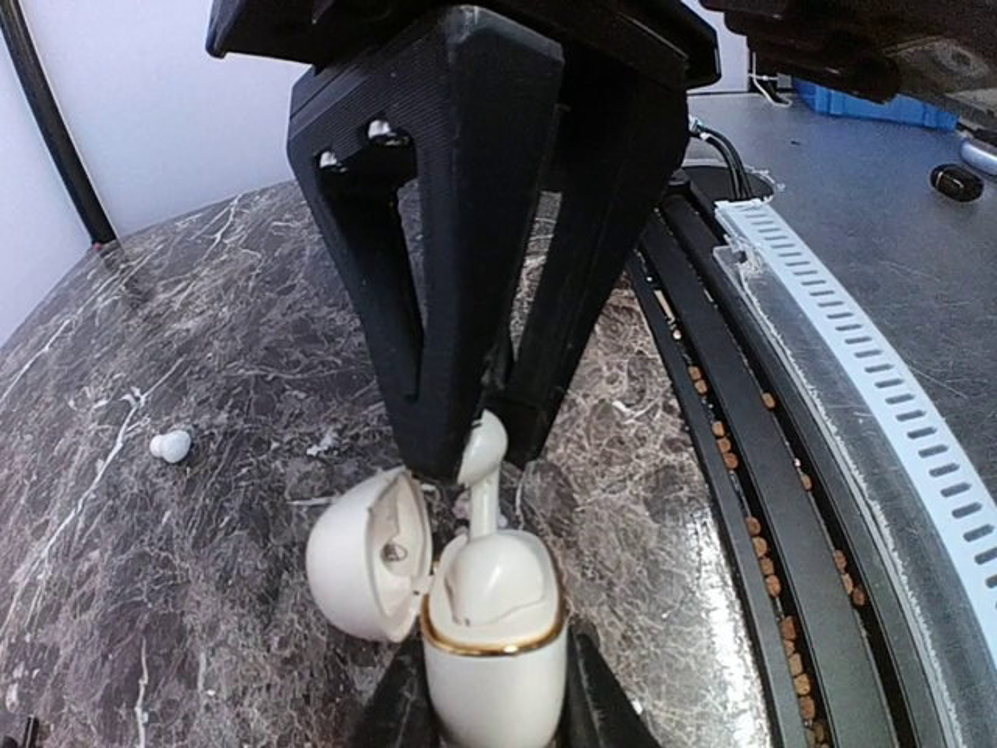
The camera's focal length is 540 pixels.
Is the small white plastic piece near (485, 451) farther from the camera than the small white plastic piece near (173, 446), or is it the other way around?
small white plastic piece near (173, 446)
